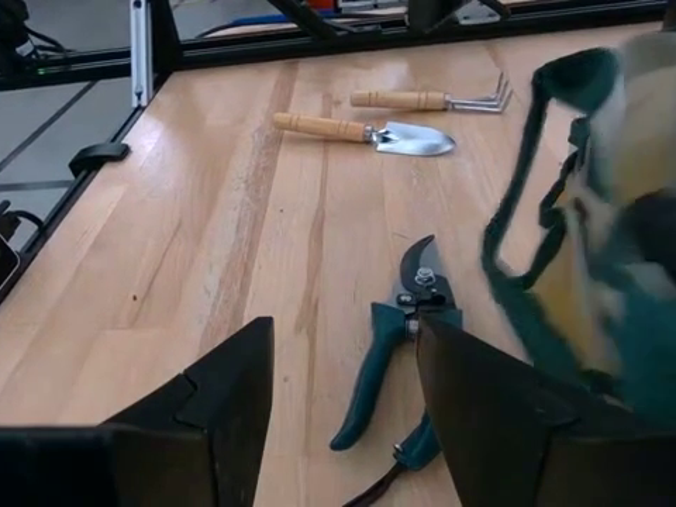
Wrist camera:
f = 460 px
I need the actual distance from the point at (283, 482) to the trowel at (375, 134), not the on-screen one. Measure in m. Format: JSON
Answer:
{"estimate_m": 0.316}
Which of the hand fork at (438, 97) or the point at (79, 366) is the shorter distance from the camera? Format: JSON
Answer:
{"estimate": "point at (79, 366)"}
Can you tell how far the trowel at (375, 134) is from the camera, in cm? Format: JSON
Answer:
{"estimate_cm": 43.2}
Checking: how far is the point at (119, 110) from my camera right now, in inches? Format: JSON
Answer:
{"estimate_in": 23.9}
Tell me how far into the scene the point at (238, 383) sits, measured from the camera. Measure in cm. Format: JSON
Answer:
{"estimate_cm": 7.1}
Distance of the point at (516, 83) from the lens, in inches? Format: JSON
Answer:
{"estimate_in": 19.7}
